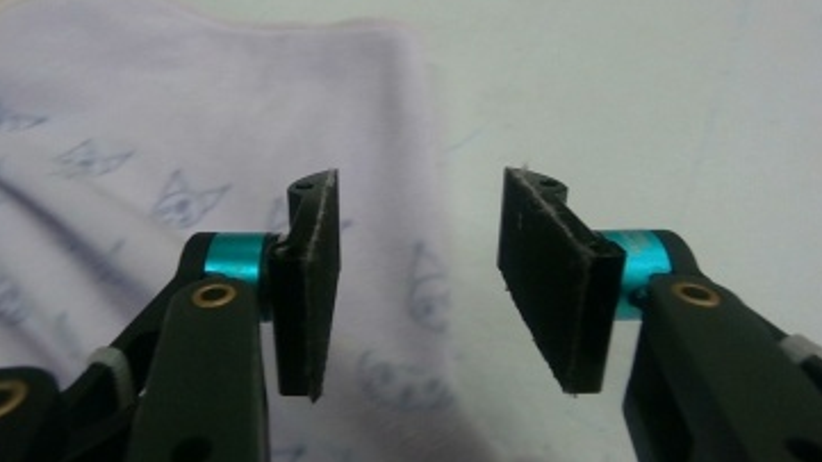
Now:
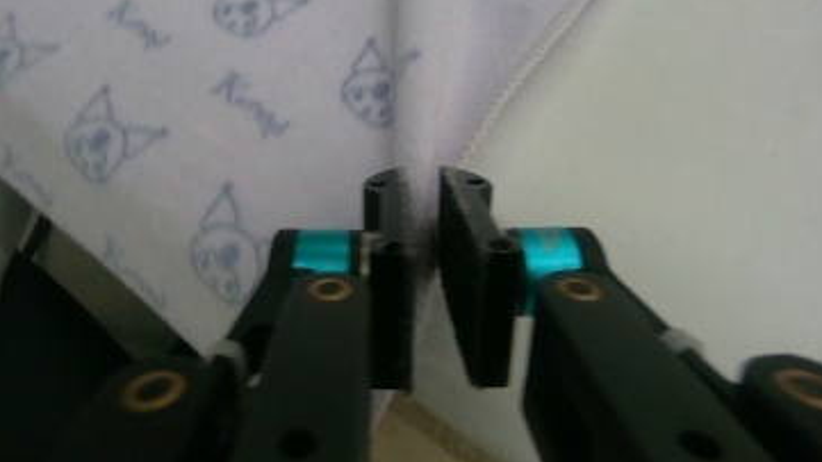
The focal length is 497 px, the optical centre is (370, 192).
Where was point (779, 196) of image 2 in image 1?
out of view
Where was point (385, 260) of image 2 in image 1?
on the gripper
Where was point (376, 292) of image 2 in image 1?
on the gripper
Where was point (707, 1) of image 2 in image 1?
out of view
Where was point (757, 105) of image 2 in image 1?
out of view
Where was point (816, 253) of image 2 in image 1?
out of view
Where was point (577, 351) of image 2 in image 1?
on the gripper
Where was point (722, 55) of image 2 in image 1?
out of view
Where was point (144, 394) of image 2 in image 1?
on the gripper
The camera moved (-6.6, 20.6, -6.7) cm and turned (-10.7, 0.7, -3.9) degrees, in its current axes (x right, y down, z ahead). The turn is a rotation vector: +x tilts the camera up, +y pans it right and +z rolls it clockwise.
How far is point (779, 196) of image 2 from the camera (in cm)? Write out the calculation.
In image 1: out of view, so can't triangulate
Depth by eye ~ 11.7 cm
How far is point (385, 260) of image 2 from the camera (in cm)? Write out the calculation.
In image 1: it moves with the camera, so can't triangulate
Depth by eye ~ 7.8 cm
